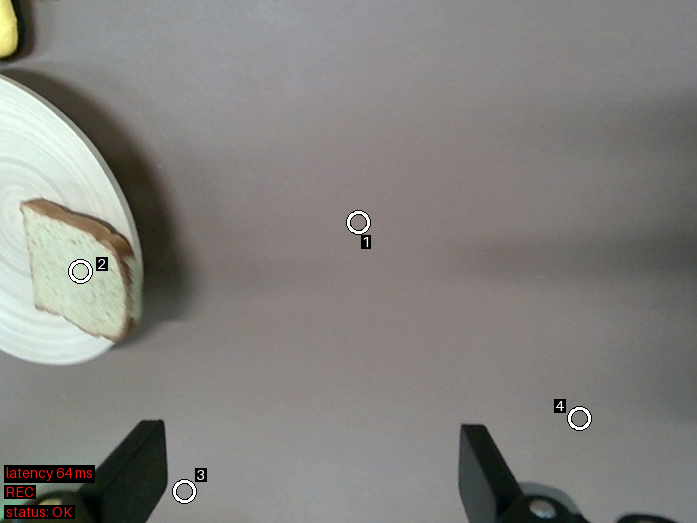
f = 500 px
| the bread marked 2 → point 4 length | 46.4 cm. |
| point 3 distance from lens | 61.4 cm. |
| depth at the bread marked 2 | 45.1 cm. |
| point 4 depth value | 43.5 cm. |
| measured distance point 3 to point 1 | 42.8 cm. |
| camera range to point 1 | 41.5 cm. |
